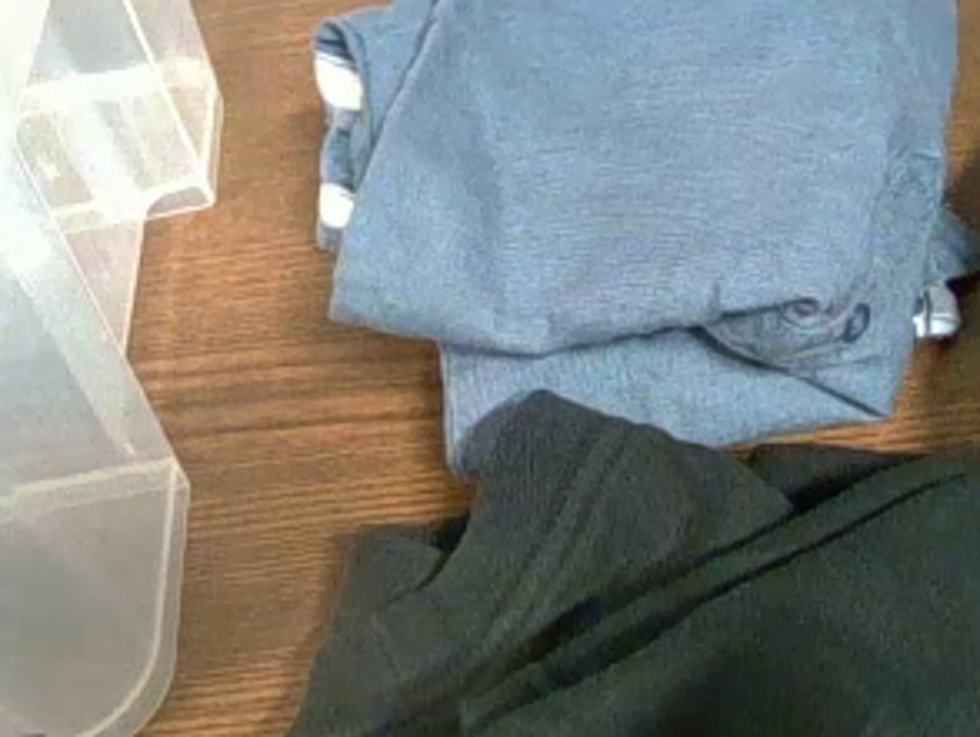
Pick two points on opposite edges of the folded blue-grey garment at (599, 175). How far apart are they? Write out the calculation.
Real size ≈ 15.6 cm
Edges: (321, 204), (944, 141)
Apparent size = √((944 - 321)² + (204 - 141)²) = 626 px
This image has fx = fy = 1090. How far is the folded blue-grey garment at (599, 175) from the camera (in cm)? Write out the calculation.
Distance = focal length × real size / apparent size = 1090 × 15.6 / 626 = 27.2 cm
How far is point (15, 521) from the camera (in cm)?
17.6
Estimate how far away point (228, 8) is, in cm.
39.9
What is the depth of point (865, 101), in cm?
24.6
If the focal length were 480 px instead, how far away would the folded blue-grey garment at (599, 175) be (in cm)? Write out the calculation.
Distance = focal length × real size / apparent size = 480 × 15.6 / 626 = 12.0 cm
